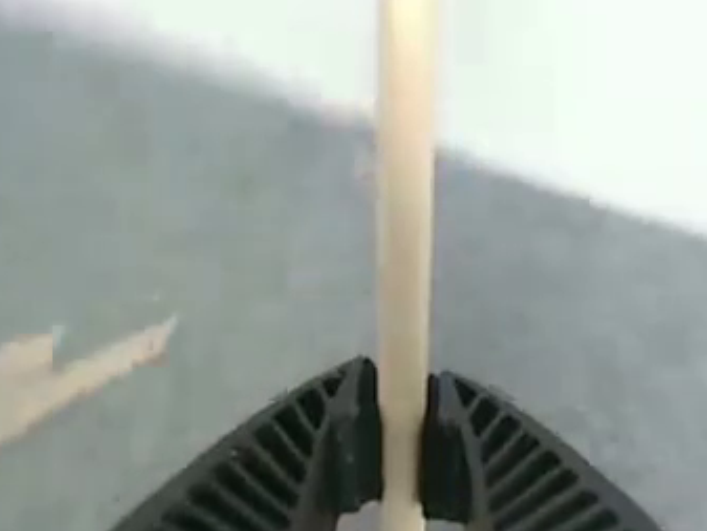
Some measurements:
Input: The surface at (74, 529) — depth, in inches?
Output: Around 14.1 inches.
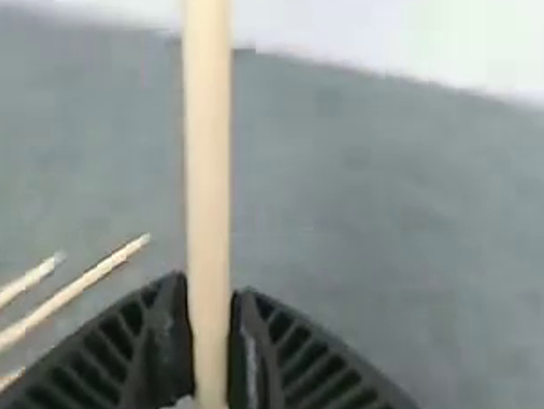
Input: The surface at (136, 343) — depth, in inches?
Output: Around 4.5 inches.
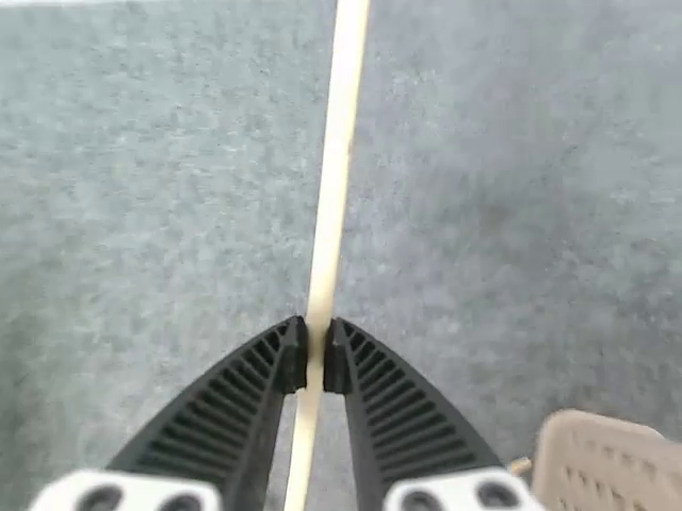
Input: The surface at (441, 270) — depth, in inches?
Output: Around 11.0 inches.
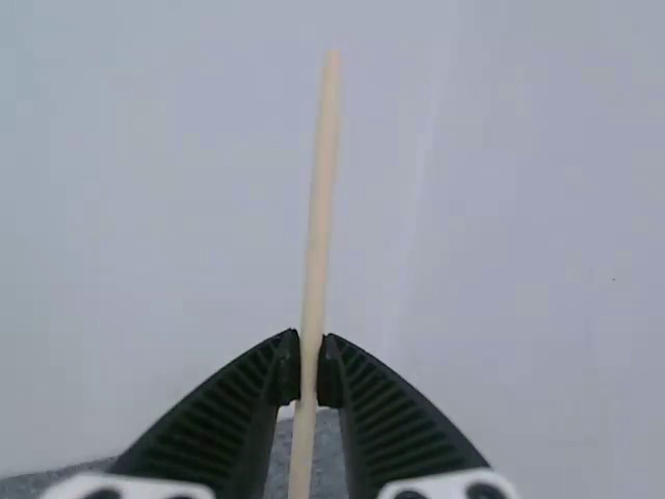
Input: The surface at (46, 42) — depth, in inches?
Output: Around 12.5 inches.
